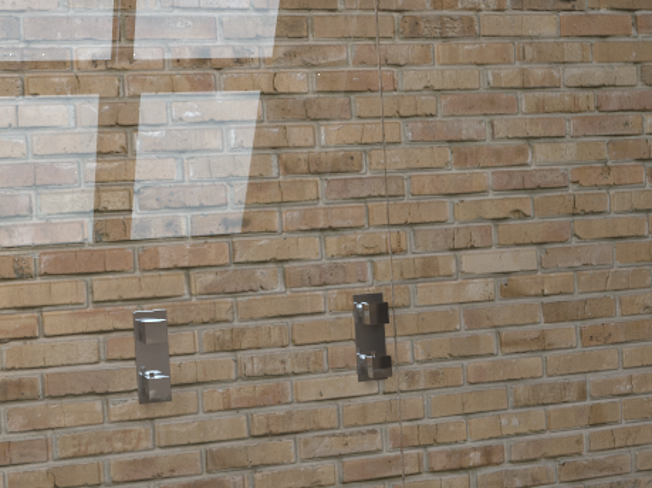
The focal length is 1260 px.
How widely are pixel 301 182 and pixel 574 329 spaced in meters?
0.66

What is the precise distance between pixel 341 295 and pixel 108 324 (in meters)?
0.45

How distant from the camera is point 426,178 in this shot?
2.49 meters

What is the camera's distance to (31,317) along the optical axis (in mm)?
2252

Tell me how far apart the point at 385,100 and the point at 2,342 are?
0.86 meters

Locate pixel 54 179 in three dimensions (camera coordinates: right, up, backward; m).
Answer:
(-0.49, 0.12, -2.27)

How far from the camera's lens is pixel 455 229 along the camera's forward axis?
8.25 feet

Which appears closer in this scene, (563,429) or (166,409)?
(166,409)

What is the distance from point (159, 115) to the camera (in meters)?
2.33

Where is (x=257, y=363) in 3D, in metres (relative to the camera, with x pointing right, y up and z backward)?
(-0.13, -0.23, -2.38)

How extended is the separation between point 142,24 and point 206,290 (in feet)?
1.65

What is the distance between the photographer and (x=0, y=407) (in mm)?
2234

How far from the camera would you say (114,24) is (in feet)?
7.55

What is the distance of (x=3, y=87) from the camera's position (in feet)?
7.35

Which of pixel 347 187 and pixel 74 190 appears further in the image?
pixel 347 187

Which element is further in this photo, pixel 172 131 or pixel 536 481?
pixel 536 481

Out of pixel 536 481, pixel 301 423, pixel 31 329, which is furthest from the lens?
pixel 536 481

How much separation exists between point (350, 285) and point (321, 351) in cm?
14

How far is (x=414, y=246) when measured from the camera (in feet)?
8.16

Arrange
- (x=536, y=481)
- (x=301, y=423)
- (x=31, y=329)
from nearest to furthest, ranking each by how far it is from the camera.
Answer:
(x=31, y=329) → (x=301, y=423) → (x=536, y=481)

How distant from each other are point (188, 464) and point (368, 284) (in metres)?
0.49

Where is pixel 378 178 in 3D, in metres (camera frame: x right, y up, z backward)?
(0.10, 0.13, -2.46)

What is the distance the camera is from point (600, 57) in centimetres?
262
